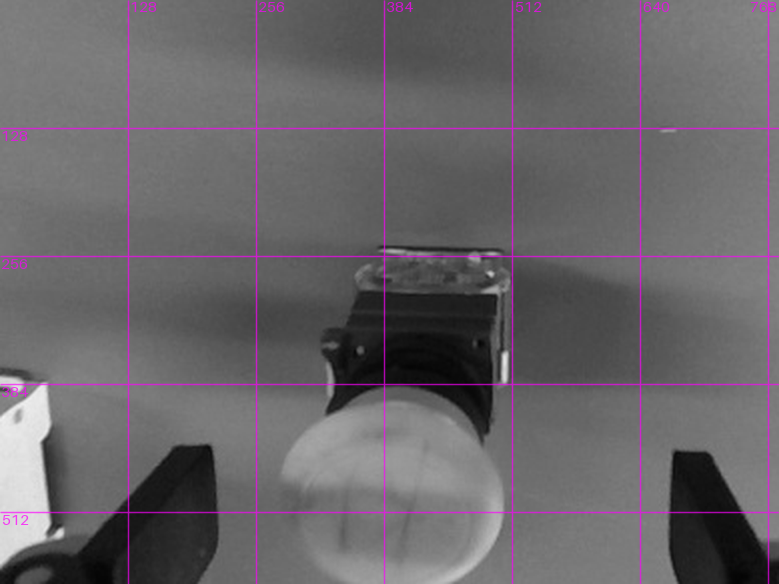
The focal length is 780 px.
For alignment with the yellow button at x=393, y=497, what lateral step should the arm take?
0.8 cm to the left, roughly.
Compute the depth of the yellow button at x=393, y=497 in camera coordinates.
Maybe 13.0 cm.
